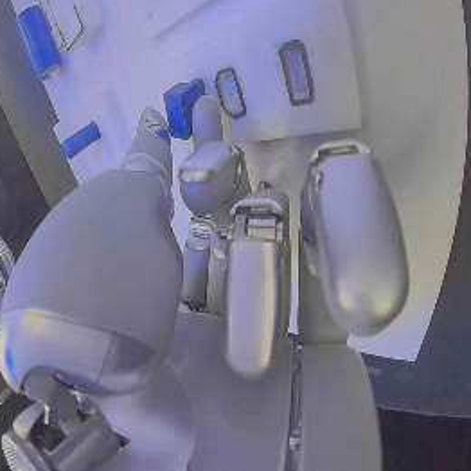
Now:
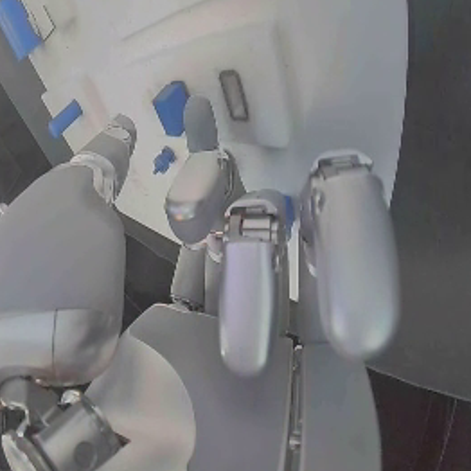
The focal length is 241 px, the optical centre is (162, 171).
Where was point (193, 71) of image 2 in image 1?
[243, 53]
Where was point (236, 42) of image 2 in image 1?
[299, 8]
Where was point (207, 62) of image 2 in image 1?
[262, 39]
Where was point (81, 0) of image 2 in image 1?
[114, 1]
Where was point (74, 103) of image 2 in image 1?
[91, 125]
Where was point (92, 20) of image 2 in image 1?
[124, 22]
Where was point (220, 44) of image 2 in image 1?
[280, 13]
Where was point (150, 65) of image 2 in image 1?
[191, 59]
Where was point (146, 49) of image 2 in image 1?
[187, 43]
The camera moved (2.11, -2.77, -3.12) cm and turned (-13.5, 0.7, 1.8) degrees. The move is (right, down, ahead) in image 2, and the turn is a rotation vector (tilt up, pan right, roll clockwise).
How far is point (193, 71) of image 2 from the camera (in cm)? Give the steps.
Match in image 1: (243, 53)
Lens distortion: too large to triangulate
Estimated depth ≈ 12.6 cm
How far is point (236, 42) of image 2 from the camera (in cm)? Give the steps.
Match in image 1: (299, 8)
Lens distortion: too large to triangulate
Estimated depth ≈ 9.9 cm
